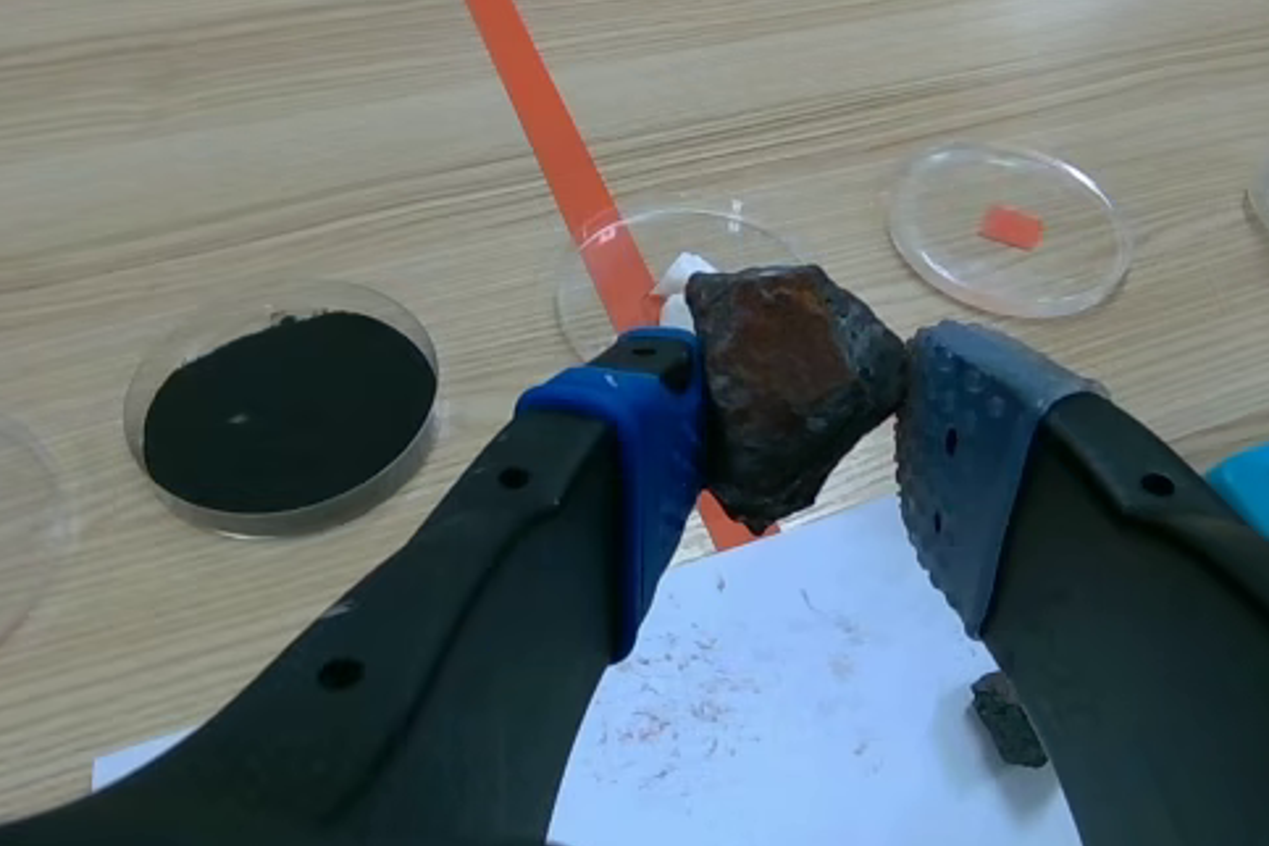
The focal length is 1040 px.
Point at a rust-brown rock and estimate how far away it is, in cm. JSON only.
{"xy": [802, 369], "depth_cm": 12.7}
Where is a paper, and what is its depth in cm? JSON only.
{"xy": [792, 810], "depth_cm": 24.8}
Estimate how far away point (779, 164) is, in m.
0.41
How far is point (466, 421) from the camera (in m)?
0.32
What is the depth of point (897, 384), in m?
0.13
